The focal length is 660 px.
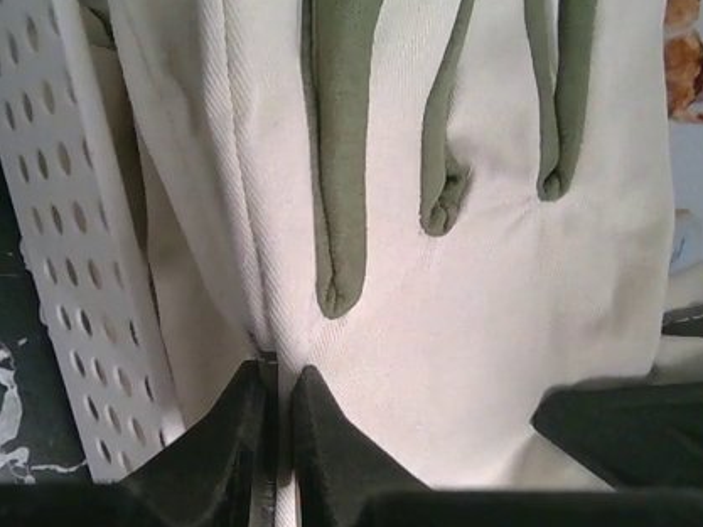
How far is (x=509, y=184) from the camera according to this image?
0.17 metres

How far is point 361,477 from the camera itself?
8.2 cm

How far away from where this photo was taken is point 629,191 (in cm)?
18.4

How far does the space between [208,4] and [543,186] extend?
104mm

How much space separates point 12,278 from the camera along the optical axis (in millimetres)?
198

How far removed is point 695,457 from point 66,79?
0.18 m

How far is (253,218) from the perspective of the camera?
12.1 centimetres

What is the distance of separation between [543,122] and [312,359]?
8.5 centimetres

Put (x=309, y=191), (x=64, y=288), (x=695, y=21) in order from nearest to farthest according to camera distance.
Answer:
(x=309, y=191) < (x=64, y=288) < (x=695, y=21)

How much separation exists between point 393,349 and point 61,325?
0.333 ft

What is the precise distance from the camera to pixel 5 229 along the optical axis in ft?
0.65

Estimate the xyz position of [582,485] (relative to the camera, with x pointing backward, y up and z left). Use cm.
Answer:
(-20.4, -6.7, -6.9)

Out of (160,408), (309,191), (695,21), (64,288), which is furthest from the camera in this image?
(695,21)

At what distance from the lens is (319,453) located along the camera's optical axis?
90 mm

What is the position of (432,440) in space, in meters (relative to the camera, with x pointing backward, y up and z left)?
(-0.182, -0.049, -0.022)

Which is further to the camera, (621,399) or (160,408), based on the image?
(621,399)

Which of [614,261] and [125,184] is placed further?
[614,261]

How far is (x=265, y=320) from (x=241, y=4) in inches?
2.25

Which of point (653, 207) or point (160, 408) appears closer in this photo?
point (160, 408)

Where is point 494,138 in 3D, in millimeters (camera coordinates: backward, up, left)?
(-167, 30, -35)

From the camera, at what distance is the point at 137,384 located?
6.37 inches

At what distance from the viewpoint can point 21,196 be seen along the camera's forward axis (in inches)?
7.34
